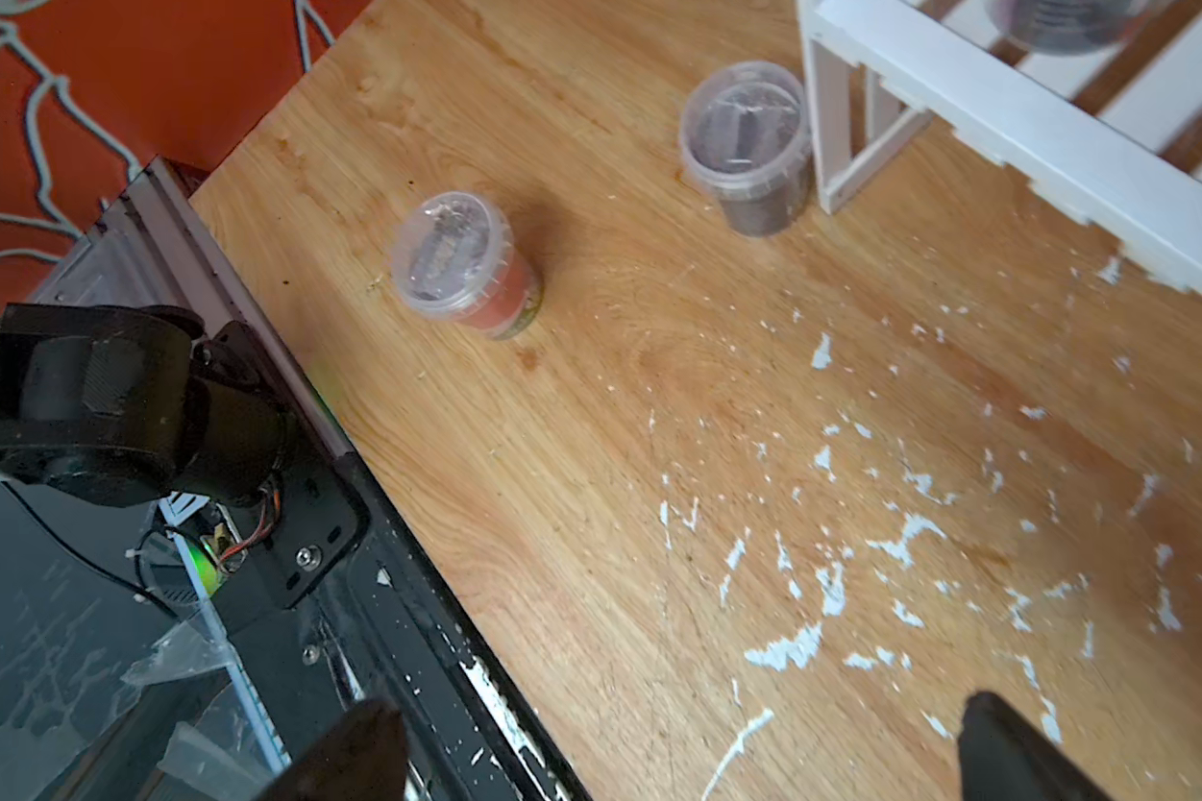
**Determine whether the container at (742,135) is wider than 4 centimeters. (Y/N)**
Y.

